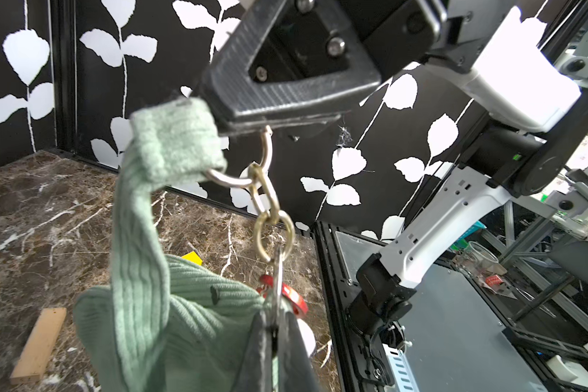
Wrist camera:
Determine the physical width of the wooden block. Probably around 3.2 cm.
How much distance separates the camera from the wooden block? Approximately 28.3 cm.
